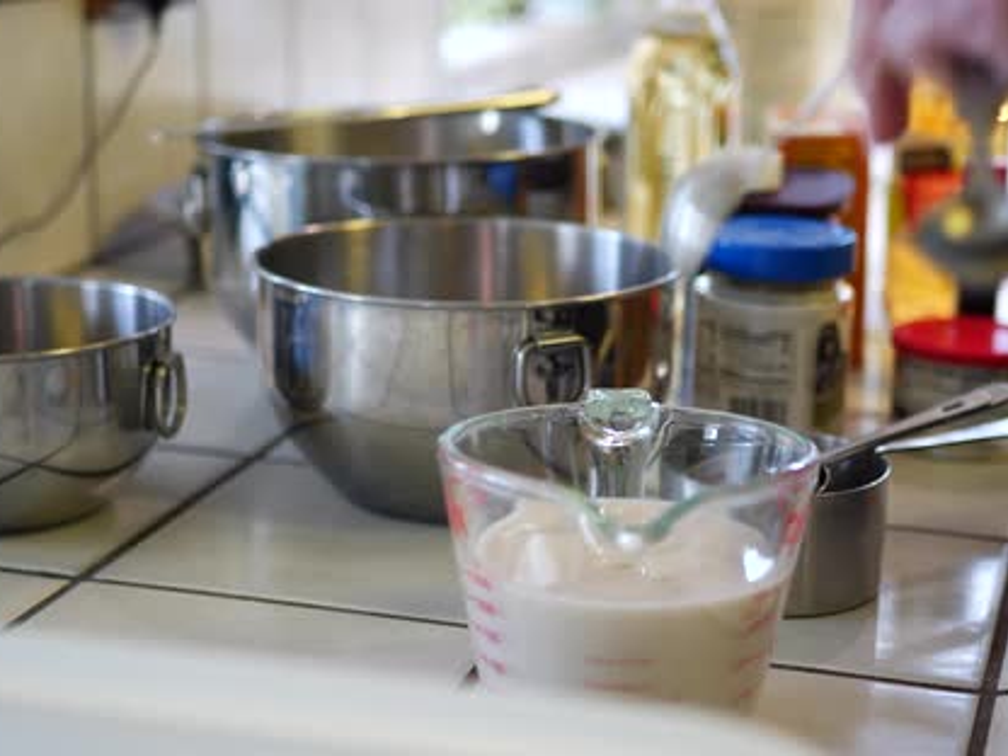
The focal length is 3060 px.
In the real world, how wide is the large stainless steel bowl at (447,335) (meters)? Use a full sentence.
The estimated width of the large stainless steel bowl at (447,335) is 0.184 meters.
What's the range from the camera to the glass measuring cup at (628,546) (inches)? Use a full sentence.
The glass measuring cup at (628,546) sits 43.2 inches from the camera.
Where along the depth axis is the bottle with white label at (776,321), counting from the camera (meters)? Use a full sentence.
From where the picture was taken, the bottle with white label at (776,321) is about 1.454 meters away.
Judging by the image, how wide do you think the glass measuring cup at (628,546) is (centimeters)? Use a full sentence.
Width-wise, the glass measuring cup at (628,546) comes in at 11.0 centimeters.
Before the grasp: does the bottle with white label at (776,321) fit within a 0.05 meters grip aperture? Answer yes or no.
no
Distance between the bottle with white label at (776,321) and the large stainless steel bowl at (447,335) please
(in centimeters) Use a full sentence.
The direct distance between the bottle with white label at (776,321) and the large stainless steel bowl at (447,335) works out to 20.4 centimeters.
